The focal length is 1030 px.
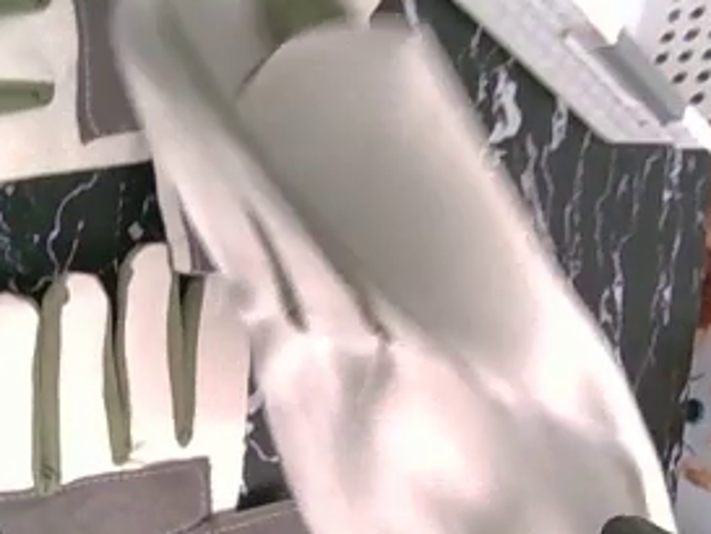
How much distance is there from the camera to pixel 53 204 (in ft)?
1.331

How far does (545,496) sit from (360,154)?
95mm

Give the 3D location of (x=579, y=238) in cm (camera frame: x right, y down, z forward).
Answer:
(14.2, -1.7, 66.9)

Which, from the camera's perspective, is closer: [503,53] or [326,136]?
[326,136]

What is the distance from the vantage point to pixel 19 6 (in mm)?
379

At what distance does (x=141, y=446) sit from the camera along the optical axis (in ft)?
1.403

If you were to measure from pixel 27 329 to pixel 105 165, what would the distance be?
78 mm

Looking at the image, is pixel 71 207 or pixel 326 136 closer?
pixel 326 136

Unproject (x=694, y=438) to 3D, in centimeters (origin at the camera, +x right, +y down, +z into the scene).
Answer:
(28.2, 14.4, 85.4)

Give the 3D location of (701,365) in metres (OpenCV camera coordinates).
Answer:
(0.287, 0.083, 0.858)

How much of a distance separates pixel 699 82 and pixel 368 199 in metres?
0.557

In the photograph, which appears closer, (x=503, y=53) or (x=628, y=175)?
(x=503, y=53)

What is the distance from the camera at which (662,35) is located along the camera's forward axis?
2.271ft

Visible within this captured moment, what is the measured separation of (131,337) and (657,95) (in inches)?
12.44

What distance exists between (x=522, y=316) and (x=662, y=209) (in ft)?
1.961

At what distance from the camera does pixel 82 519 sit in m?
0.411

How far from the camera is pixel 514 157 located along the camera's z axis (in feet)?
2.021

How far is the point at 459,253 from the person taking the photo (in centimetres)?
16.6

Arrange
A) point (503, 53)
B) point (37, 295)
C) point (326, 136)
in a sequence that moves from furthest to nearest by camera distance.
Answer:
point (503, 53) → point (37, 295) → point (326, 136)

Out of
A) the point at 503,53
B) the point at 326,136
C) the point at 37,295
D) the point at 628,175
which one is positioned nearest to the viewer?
the point at 326,136

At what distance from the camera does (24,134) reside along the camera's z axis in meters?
0.390

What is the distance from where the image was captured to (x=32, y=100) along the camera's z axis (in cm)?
38.8

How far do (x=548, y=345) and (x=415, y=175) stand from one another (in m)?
0.046
